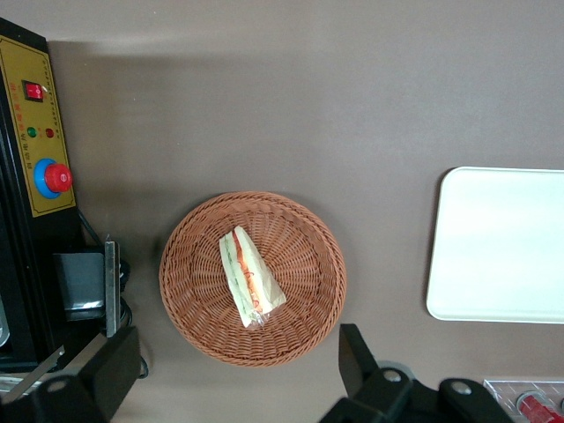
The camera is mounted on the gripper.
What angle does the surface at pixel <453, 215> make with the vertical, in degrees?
~89 degrees
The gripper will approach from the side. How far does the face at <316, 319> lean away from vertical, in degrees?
~31 degrees
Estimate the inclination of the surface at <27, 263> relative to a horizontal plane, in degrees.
~67 degrees
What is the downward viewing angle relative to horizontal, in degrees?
~79 degrees
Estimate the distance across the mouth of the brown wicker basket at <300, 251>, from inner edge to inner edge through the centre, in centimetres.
~27.4 cm
